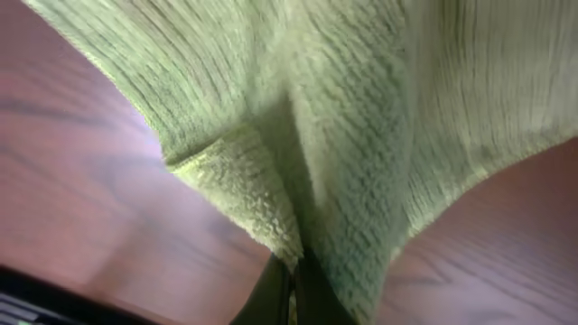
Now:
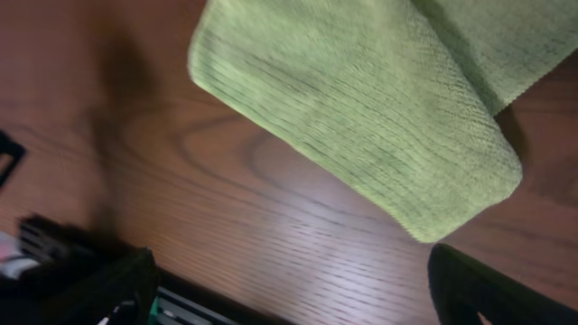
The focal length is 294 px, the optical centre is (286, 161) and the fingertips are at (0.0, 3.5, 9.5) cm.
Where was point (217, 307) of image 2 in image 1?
[39, 297]
